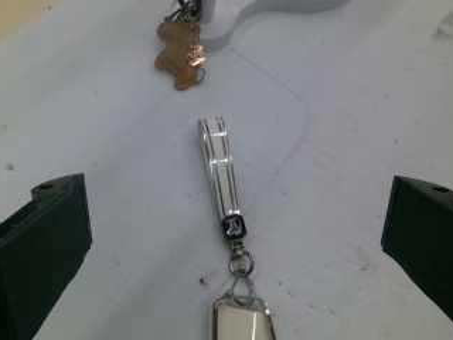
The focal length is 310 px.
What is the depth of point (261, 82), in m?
0.26
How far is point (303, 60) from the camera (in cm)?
27.5
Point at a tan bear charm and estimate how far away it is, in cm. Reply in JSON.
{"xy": [181, 58], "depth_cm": 24.7}
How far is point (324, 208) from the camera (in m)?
0.23
